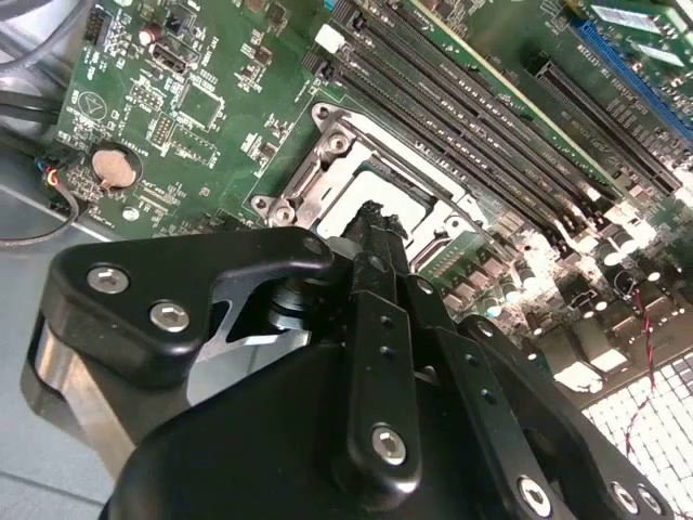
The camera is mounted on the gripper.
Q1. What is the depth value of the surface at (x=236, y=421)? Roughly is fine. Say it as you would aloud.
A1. six centimetres

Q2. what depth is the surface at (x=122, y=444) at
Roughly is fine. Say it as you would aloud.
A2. six centimetres

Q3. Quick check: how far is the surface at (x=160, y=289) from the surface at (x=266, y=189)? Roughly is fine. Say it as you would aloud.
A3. fourteen centimetres

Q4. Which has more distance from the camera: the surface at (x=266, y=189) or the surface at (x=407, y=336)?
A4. the surface at (x=266, y=189)

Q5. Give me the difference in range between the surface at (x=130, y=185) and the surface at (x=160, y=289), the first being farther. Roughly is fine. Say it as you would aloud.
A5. thirteen centimetres

